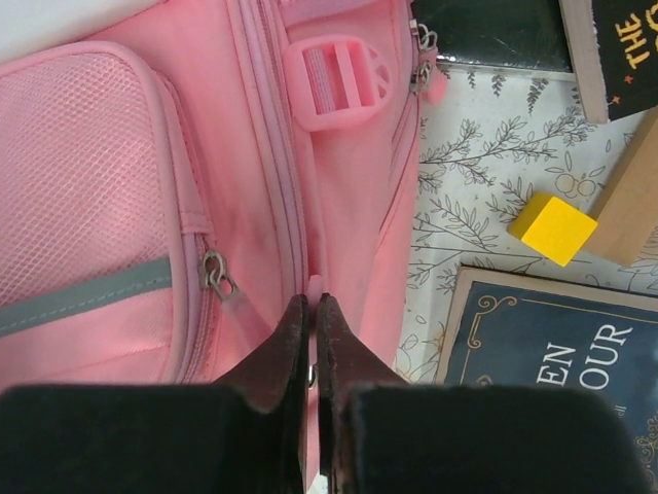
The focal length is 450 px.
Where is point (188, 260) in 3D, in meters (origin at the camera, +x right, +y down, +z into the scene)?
(-0.044, 0.004, 0.139)

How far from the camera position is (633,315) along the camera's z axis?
8.06 inches

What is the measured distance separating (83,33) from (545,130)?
0.670 ft

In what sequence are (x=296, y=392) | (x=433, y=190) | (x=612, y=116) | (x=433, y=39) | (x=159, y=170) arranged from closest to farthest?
(x=296, y=392)
(x=159, y=170)
(x=612, y=116)
(x=433, y=39)
(x=433, y=190)

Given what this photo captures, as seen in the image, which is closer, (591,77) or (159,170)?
(159,170)

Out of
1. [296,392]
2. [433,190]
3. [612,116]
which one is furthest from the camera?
[433,190]

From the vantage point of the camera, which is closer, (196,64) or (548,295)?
(196,64)

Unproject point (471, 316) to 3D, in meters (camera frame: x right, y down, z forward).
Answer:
(0.069, 0.034, 0.218)

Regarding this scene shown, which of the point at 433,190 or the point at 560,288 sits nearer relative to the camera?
the point at 560,288

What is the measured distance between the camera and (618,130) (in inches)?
8.55

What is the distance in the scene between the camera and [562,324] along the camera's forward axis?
21.3 centimetres

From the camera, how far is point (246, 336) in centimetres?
15.2

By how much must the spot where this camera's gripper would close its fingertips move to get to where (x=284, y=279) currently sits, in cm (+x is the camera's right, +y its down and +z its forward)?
(-1.0, -0.9, 0.3)

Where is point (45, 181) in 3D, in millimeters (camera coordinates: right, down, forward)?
(-92, -21, 142)

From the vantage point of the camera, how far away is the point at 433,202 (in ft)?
0.770

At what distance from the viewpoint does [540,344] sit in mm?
219

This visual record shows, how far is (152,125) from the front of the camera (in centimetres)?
13.8

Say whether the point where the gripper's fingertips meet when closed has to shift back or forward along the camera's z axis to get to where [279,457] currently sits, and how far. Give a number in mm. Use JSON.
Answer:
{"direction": "back", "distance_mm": 96}

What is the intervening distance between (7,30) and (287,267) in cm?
12.6

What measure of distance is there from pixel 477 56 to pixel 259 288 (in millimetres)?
147

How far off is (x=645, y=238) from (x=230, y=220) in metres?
0.195

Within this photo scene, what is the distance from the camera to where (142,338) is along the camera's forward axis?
140 mm

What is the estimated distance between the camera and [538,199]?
8.60 inches

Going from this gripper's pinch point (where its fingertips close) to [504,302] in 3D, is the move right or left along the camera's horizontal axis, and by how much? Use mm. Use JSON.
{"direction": "right", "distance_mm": 88}

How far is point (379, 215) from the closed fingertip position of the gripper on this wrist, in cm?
5.0

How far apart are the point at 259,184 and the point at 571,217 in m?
0.146

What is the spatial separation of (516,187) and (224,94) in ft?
0.512
